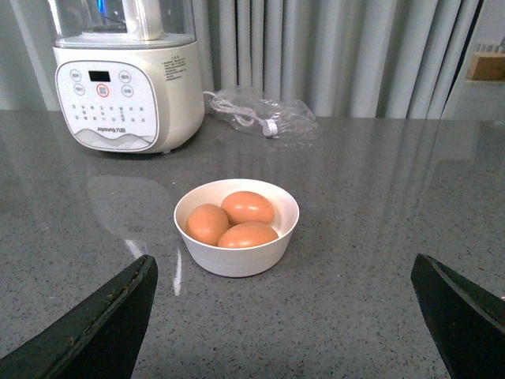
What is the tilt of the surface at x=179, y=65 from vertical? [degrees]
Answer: 2
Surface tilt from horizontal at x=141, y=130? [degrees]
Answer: 89
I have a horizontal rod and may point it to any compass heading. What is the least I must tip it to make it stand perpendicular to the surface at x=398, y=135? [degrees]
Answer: 90
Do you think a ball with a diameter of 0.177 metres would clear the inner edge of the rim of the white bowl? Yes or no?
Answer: No
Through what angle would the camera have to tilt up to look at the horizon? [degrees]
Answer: 30
